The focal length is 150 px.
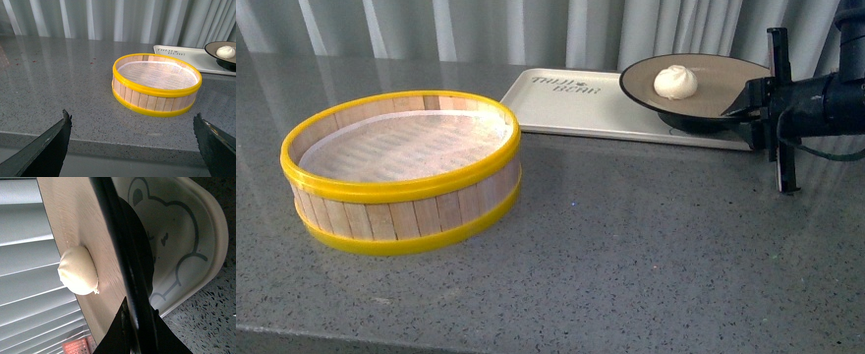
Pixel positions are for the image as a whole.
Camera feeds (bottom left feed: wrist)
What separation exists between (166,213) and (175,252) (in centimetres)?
2.7

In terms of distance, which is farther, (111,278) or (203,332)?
(111,278)

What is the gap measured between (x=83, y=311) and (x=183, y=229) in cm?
22.3

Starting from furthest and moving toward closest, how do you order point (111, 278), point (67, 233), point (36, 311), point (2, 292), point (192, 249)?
1. point (36, 311)
2. point (2, 292)
3. point (67, 233)
4. point (111, 278)
5. point (192, 249)

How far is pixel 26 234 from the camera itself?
0.371 meters

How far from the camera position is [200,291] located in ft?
0.298

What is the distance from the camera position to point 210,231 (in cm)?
7.2

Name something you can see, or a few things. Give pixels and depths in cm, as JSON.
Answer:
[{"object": "plate", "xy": [173, 232], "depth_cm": 9.7}, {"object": "bun", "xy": [78, 270], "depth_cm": 16.4}]

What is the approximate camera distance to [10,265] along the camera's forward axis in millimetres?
432

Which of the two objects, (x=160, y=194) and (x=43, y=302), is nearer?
(x=160, y=194)

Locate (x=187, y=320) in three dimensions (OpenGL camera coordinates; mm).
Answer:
(51, -40, -108)

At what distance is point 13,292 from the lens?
53.0cm

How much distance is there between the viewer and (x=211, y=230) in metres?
0.071

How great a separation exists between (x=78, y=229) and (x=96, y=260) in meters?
0.051

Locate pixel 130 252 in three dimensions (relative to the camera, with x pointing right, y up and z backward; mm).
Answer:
(4, 5, -51)

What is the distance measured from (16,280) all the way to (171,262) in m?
0.589

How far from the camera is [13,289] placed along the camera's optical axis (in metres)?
0.528

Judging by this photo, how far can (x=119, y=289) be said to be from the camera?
0.139 m
